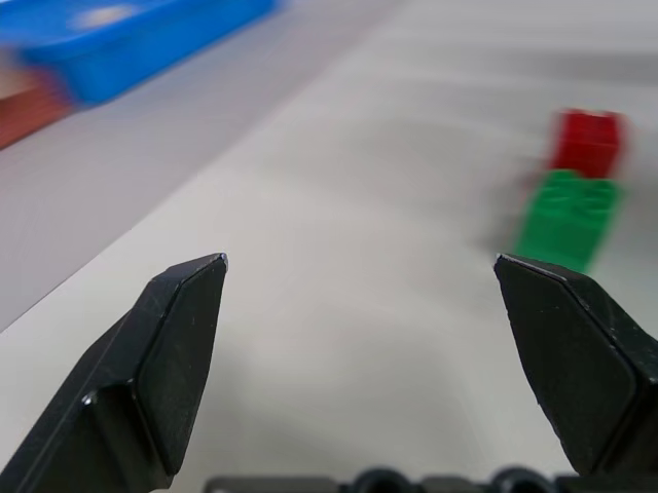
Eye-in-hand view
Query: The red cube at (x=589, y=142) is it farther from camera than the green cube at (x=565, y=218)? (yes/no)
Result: yes
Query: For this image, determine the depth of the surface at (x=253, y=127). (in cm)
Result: 30.7 cm
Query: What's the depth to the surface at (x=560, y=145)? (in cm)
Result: 19.9 cm
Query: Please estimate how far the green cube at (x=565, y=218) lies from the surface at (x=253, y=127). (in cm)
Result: 22.5 cm
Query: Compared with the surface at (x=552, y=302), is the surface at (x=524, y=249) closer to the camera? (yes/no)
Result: no
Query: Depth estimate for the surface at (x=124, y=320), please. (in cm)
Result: 6.7 cm
